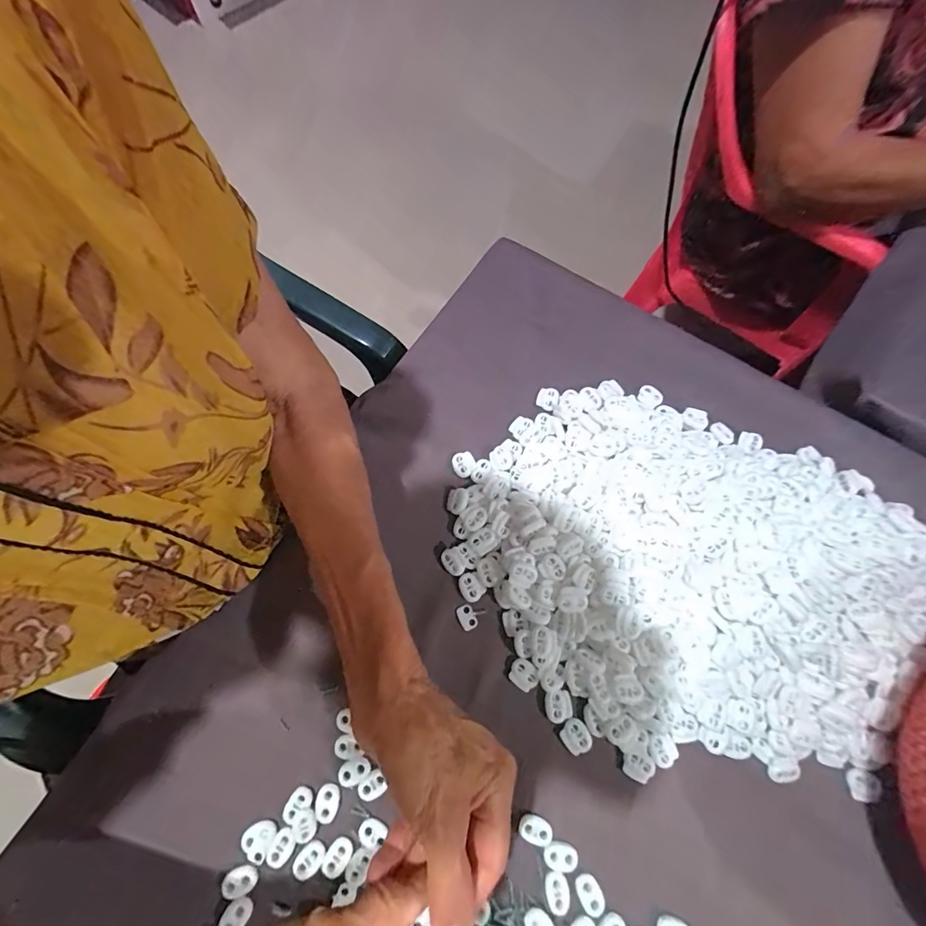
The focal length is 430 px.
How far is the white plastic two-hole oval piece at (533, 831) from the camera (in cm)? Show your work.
Edges: (519, 822), (552, 839)
True span ≈ 2.5 cm
Span in the image = √((552 − 519)² + (839 − 822)²) = 37 px
Distance = focal length × true span / span in the image = 430 × 2.5 / 37 = 29.1 cm
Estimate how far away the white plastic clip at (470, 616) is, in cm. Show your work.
Edges: (455, 612), (485, 613)
True span ≈ 2.4 cm
Span in the image = √((485 − 455)² + (613 − 612)²) = 30 px
Distance = focal length × true span / span in the image = 430 × 2.4 / 30 = 34.4 cm
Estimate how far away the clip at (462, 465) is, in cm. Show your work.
Edges: (464, 451), (464, 478)
True span ≈ 2.3 cm
Span in the image = 478 − 451 = 27 px
Distance = focal length × true span / span in the image = 430 × 2.3 / 27 = 36.6 cm
